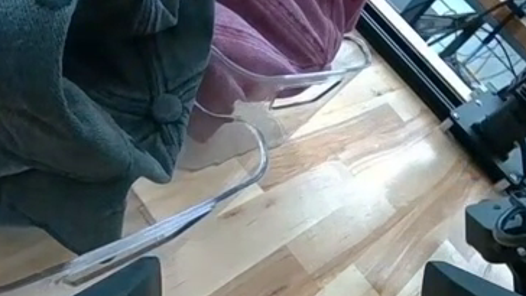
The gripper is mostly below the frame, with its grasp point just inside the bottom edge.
the cloth at (3, 59) left-right relation to gripper ... Left
forward gap from the fingertips along the approach axis to the cloth at (3, 59) ... 3.1 centimetres
